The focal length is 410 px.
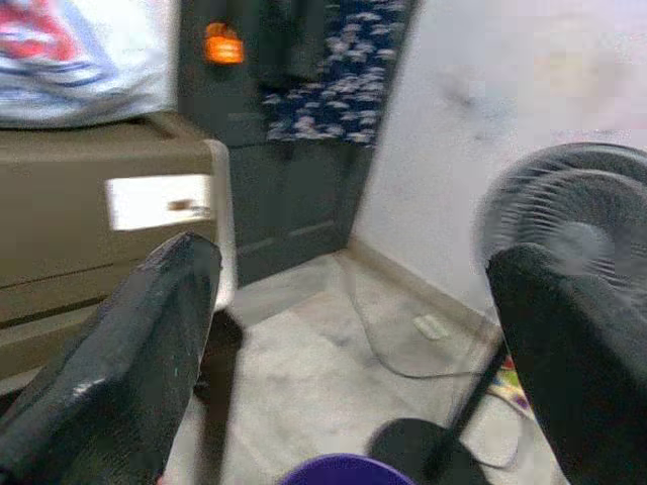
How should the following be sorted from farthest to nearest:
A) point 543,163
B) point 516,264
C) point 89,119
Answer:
point 543,163, point 89,119, point 516,264

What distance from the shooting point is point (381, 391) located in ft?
3.68

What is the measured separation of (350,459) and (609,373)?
0.66 meters

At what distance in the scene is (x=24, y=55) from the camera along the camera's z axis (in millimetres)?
401

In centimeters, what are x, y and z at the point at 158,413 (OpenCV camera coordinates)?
(-2.8, 3.0, 6.8)

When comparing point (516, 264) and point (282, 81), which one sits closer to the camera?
point (516, 264)

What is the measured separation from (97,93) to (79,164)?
117 millimetres

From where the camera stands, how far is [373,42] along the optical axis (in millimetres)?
1176

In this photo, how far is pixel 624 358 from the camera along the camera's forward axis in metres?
0.06

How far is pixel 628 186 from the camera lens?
52.6 cm

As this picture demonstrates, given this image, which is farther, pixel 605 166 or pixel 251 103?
pixel 251 103

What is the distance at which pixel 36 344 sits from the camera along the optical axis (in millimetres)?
387

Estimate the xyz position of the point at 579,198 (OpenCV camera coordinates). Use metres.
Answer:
(0.344, -0.050, 0.555)

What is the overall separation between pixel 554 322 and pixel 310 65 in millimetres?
995

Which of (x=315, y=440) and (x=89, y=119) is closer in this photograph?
(x=89, y=119)

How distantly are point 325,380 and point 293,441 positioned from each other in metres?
0.20

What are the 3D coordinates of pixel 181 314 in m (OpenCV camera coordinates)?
(-0.026, 0.014, 0.075)

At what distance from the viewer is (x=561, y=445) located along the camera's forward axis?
75 millimetres

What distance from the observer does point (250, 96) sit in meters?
1.05

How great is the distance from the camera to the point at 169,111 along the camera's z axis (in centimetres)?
55.5

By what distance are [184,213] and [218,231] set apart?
5.0cm

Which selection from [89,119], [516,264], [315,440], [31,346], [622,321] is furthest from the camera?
[315,440]

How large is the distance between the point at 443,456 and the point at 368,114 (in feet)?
3.07
